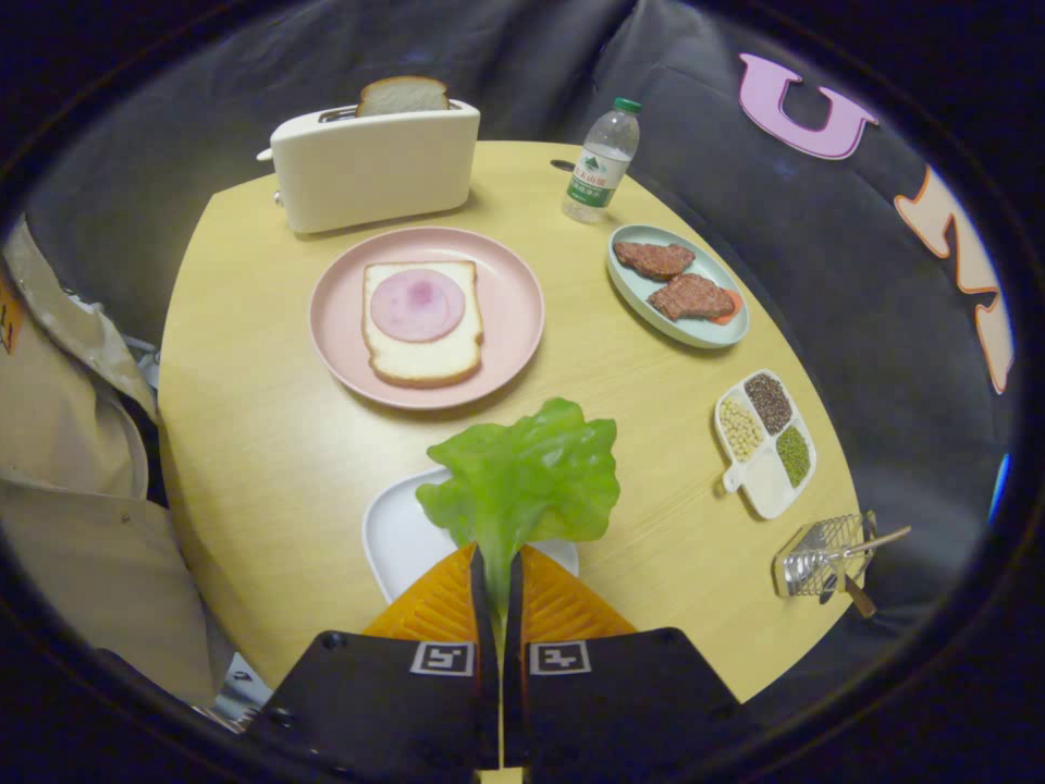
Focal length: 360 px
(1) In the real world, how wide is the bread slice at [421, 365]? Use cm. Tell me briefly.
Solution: The bread slice at [421, 365] is roughly 9.8 centimetres across.
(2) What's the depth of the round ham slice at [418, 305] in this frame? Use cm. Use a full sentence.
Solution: The depth at the round ham slice at [418, 305] is 27.9 centimetres.
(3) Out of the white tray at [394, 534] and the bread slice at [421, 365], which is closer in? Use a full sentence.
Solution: In this photo, of the white tray at [394, 534] and the bread slice at [421, 365], the one closer to the camera is the white tray.
